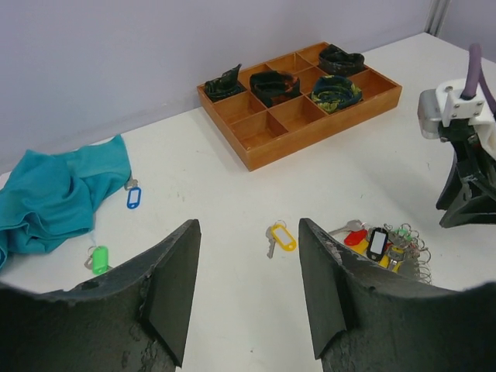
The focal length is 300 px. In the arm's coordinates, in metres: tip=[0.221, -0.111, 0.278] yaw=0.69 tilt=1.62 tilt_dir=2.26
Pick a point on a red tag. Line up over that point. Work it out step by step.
Red tag: pixel (355, 236)
Spot straight below the gripper: (277, 357)
Offset right in the image ≈ 0.120 m
Offset up in the image ≈ 0.152 m
Image right, in the arm's axes = (cos(yaw), sin(yaw)) = (cos(0.69), sin(0.69)) = (0.771, 0.637)
Image up, in the arm's axes = (-sin(yaw), cos(yaw)) = (-0.637, 0.771)
Move = offset right × image right + offset up × image up = 0.120 × (0.771, 0.637) + 0.152 × (-0.637, 0.771) = (-0.004, 0.194) m
Target = tip + move = (0.221, -0.111) + (-0.004, 0.194) = (0.217, 0.083) m
Length of the move = √((-0.004)² + 0.194²) = 0.194 m
Lined up already (within 0.02 m)? 0.194 ≥ 0.02, so no
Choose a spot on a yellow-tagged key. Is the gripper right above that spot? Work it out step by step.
Yellow-tagged key: pixel (280, 232)
Spot straight below the gripper: (277, 357)
Offset right in the image ≈ 0.014 m
Offset up in the image ≈ 0.168 m
Image right, in the arm's axes = (cos(yaw), sin(yaw)) = (cos(0.69), sin(0.69)) = (0.771, 0.637)
Image up, in the arm's axes = (-sin(yaw), cos(yaw)) = (-0.637, 0.771)
Move = offset right × image right + offset up × image up = 0.014 × (0.771, 0.637) + 0.168 × (-0.637, 0.771) = (-0.096, 0.138) m
Target = tip + move = (0.221, -0.111) + (-0.096, 0.138) = (0.125, 0.027) m
Length of the move = √((-0.096)² + 0.138²) = 0.168 m
Lined up (within 0.02 m)? 0.168 ≥ 0.02, so no
